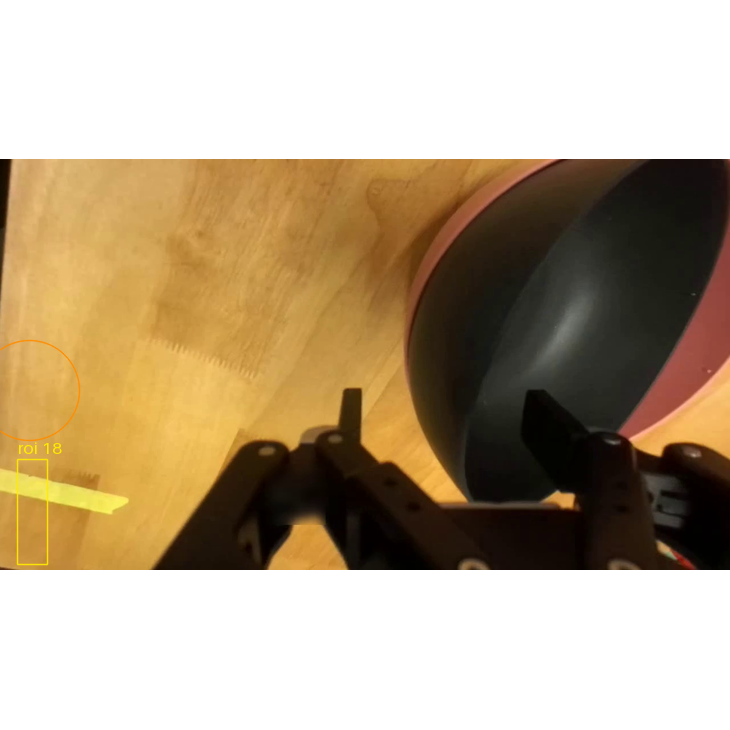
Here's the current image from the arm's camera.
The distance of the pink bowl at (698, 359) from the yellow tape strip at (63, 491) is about 43 cm.
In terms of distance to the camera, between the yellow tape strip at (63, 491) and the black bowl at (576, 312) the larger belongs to the yellow tape strip.
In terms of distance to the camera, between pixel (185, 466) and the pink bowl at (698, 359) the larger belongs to pixel (185, 466).
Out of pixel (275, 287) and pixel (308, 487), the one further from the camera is pixel (275, 287).
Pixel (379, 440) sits 32 cm from the camera.
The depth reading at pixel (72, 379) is 26 cm.
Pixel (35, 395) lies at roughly 27 cm from the camera.
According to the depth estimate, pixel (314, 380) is 28 cm from the camera.
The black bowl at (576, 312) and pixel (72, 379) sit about 32 cm from each other.
